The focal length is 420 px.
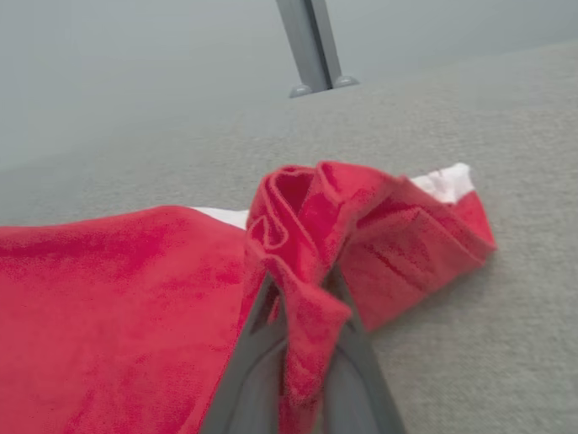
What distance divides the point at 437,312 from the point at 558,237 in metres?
0.06

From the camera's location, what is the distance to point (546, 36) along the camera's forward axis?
21.84 inches

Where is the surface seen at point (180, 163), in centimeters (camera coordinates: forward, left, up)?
(29.4, 7.7, 3.7)

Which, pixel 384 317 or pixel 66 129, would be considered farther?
pixel 66 129

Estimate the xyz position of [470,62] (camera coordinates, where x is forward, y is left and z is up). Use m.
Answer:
(0.290, -0.126, 0.107)

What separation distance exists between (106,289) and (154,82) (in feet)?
1.92

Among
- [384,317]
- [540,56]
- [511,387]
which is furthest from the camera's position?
[540,56]

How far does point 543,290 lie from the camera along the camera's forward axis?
135 millimetres

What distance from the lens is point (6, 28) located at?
2.207 feet

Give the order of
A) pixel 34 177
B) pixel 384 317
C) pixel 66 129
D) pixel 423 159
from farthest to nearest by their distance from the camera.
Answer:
pixel 66 129
pixel 34 177
pixel 423 159
pixel 384 317

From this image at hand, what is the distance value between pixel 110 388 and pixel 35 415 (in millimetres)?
33

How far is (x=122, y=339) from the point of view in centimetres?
16.8

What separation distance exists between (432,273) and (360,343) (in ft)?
0.25

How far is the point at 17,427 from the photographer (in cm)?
15.3

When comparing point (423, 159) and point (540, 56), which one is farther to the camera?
point (540, 56)

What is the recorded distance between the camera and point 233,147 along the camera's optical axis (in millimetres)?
289

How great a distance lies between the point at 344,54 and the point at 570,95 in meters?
0.44

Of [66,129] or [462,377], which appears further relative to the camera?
[66,129]

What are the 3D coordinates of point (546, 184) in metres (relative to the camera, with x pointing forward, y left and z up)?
(0.171, -0.108, 0.013)

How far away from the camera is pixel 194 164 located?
0.937 feet

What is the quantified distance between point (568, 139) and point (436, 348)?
12.9 centimetres

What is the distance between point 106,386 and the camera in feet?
0.50

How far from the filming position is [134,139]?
37.3 cm
